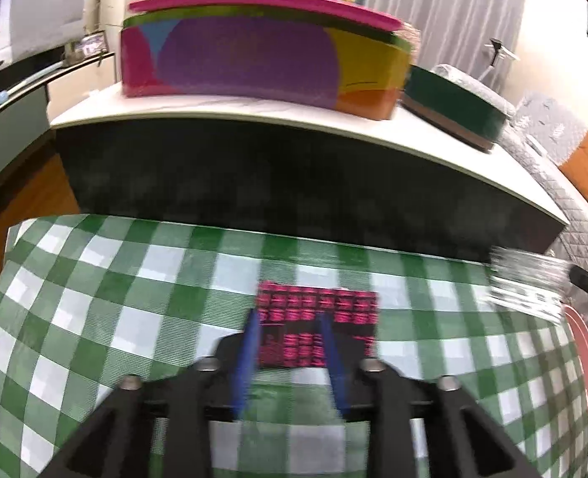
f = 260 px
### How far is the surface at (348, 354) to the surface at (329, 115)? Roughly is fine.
Just about 152 mm.

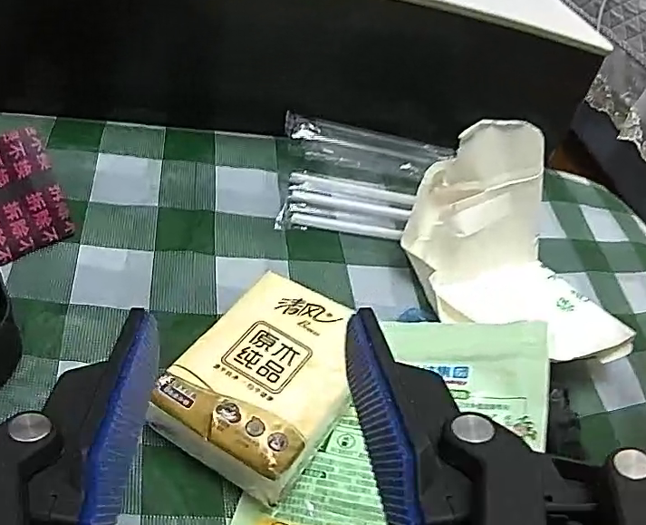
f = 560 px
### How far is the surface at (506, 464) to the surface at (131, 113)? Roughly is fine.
Just about 262 mm.

